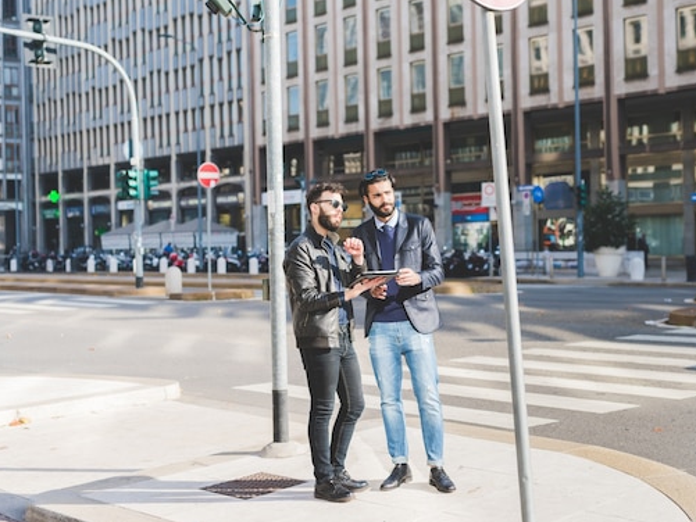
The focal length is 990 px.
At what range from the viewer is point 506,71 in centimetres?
4811

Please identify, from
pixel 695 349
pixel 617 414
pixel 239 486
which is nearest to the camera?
pixel 239 486

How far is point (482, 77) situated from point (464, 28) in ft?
9.84

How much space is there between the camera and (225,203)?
6935 centimetres

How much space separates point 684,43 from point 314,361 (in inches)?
1582

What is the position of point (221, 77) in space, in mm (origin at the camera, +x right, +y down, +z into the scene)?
(-9018, -13138, 71185)

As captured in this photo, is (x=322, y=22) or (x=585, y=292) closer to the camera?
(x=585, y=292)

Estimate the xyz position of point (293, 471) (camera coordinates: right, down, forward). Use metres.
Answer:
(-0.33, 1.30, 6.16)

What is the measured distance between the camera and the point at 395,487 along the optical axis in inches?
221

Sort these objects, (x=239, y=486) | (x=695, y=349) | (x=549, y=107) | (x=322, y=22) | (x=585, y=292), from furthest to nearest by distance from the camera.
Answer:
(x=322, y=22) > (x=549, y=107) > (x=585, y=292) > (x=695, y=349) > (x=239, y=486)

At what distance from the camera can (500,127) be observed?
3815 mm

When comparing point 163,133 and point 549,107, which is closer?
point 549,107

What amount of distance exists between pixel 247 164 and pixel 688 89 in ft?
106

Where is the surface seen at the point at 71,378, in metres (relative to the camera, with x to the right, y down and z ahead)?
(-2.86, 1.21, 10.38)

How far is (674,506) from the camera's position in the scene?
16.5 feet

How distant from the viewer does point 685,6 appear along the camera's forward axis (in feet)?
137

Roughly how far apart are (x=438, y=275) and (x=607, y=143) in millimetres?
40467

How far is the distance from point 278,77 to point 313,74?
52411 millimetres

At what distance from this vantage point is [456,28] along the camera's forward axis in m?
50.2

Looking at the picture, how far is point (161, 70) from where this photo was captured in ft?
252

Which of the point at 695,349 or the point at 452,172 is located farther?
the point at 452,172

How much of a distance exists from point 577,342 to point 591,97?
3317 cm

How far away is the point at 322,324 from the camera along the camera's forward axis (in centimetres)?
545
